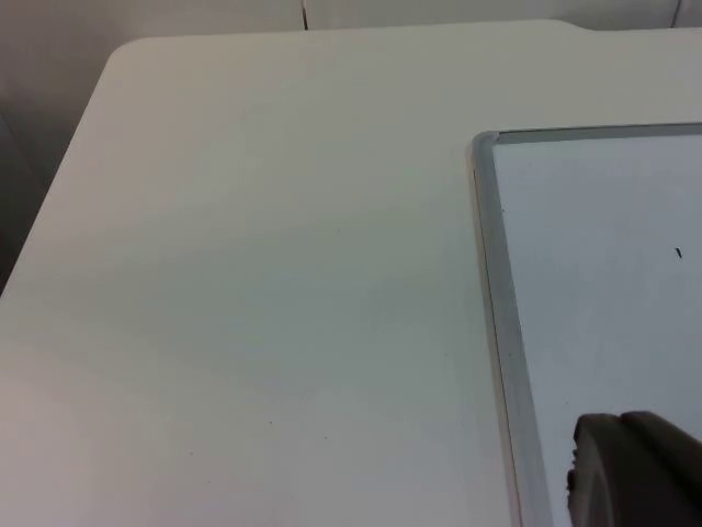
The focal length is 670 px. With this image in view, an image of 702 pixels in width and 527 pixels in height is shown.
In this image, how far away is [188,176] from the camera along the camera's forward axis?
0.584 m

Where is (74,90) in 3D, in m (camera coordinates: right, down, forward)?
(-0.323, -0.213, 0.781)

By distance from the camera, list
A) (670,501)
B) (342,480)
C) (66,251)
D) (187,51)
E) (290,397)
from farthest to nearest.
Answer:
(187,51) → (66,251) → (290,397) → (342,480) → (670,501)

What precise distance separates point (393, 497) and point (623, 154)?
361 mm

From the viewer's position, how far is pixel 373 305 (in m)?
0.481

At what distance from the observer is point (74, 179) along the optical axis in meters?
0.587

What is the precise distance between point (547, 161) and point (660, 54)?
0.209 metres

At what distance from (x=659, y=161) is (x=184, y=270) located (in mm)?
397

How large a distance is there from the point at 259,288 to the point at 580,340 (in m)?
0.229

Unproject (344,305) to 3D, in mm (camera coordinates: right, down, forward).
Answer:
(-7, 22, 482)

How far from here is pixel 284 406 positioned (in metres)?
0.429

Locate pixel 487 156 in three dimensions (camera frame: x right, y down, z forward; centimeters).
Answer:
(11.4, -10.3, 58.2)

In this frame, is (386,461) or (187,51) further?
(187,51)

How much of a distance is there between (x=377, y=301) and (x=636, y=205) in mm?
224

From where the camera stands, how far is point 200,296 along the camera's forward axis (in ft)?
1.616

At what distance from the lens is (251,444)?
1.356 feet

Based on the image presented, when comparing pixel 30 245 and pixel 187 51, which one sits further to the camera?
pixel 187 51

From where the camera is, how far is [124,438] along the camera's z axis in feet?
1.375

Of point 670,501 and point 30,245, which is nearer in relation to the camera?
point 670,501

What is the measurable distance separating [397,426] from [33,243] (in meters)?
0.327

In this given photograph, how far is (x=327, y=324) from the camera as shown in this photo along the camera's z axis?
471 mm

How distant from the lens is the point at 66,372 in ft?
1.486

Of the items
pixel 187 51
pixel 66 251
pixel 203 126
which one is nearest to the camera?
pixel 66 251
